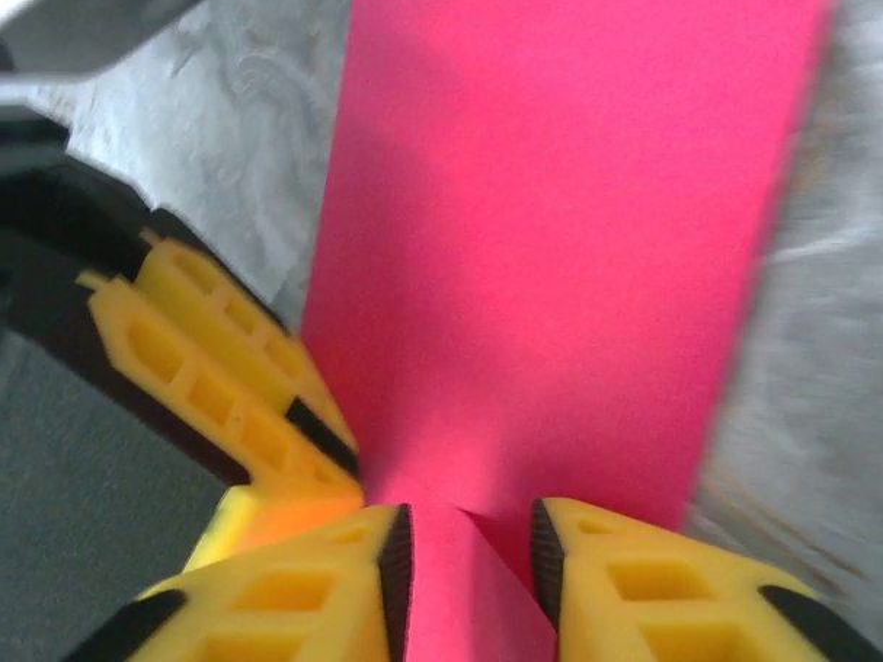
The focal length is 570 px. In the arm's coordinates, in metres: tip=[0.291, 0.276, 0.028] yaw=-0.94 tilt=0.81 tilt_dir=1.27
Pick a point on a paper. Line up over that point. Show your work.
Paper: at (559, 152)
Spot straight below the gripper: (509, 516)
Offset right in the picture ≈ 0.015 m
Offset up in the picture ≈ 0.066 m
Picture right, in the arm's axes = (cos(yaw), sin(yaw)) = (cos(-0.94), sin(-0.94)) = (0.590, -0.808)
Picture up, in the arm's axes = (-sin(yaw), cos(yaw)) = (0.808, 0.590)
Move = offset right × picture right + offset up × picture up = 0.015 × (0.590, -0.808) + 0.066 × (0.808, 0.590) = (0.062, 0.027) m
New position = tip + move = (0.291, 0.276) + (0.062, 0.027) = (0.353, 0.303) m
Distance to move = √(0.062² + 0.027²) = 0.068 m
Lined up already (within 0.02 m)? 0.068 ≥ 0.02, so no
